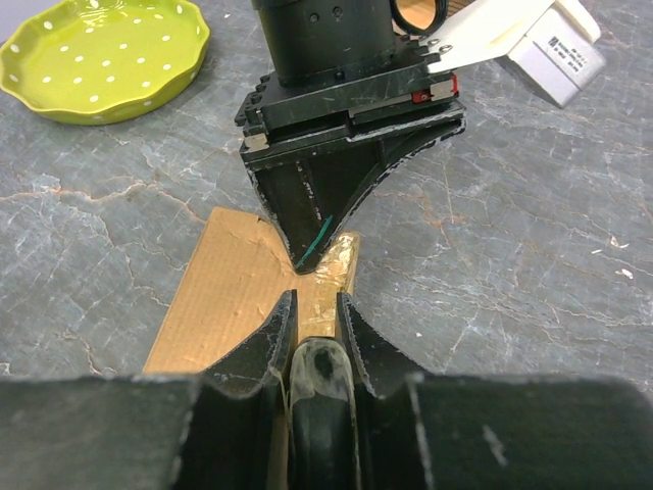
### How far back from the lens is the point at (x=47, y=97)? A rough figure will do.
36 centimetres

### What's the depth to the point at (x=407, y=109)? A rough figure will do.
17 centimetres

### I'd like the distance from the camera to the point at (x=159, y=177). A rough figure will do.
33 centimetres

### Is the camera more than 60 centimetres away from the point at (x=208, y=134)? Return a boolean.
False

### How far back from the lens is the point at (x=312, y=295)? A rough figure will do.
22 centimetres

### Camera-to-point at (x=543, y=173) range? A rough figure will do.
32 centimetres

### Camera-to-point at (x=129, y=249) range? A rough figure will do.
29 centimetres

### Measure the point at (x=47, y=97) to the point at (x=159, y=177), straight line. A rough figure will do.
15 centimetres

